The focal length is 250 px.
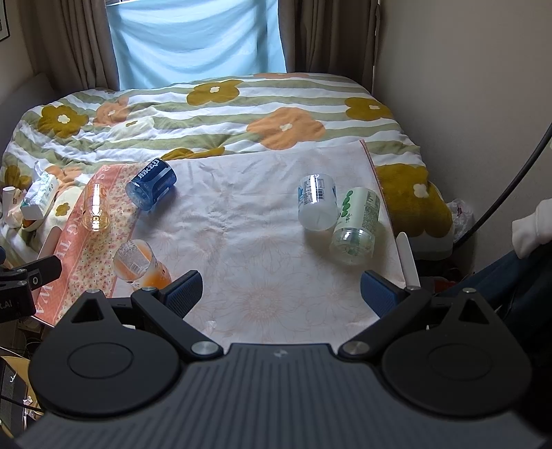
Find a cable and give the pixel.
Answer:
[510, 186]

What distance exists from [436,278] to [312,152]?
1.803 ft

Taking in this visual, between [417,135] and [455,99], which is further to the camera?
[417,135]

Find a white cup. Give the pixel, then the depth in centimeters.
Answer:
[316, 201], 36.7 centimeters

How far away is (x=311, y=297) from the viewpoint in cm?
33.3

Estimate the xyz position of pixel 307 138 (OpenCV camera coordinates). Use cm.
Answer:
(10.1, -25.5, 86.8)

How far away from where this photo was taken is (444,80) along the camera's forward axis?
73.4cm

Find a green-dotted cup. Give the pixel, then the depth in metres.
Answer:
[357,221], 0.338 metres

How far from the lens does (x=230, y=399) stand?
40 millimetres

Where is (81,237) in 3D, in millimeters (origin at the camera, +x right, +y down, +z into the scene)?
(-388, 49, 396)

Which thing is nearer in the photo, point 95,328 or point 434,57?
point 95,328

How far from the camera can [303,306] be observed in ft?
1.065

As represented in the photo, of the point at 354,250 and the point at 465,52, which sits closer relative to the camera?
the point at 354,250

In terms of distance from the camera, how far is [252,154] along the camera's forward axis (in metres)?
0.535

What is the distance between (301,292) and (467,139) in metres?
0.799

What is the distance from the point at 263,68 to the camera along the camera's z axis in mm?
1485

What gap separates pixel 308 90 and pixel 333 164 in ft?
2.540

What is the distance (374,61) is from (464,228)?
1.082 metres

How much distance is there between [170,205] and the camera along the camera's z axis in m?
0.443

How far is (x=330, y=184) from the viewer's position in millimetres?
396
